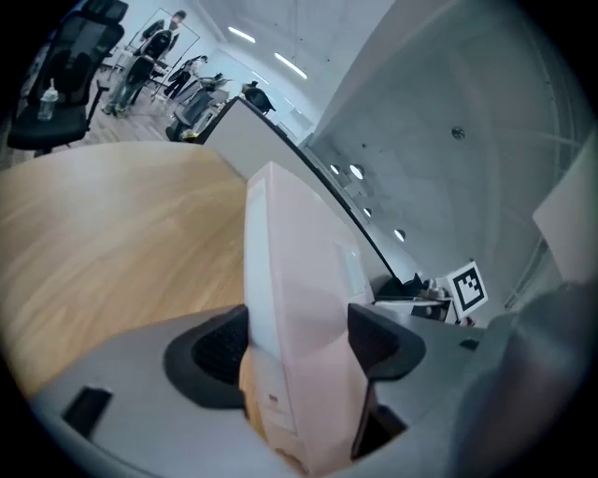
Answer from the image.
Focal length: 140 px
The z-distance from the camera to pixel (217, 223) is 28 cm.
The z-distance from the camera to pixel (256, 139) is 51 cm.
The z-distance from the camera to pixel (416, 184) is 321 cm.
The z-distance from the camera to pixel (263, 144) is 52 cm.
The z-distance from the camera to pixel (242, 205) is 42 cm.
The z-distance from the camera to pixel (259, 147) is 53 cm.
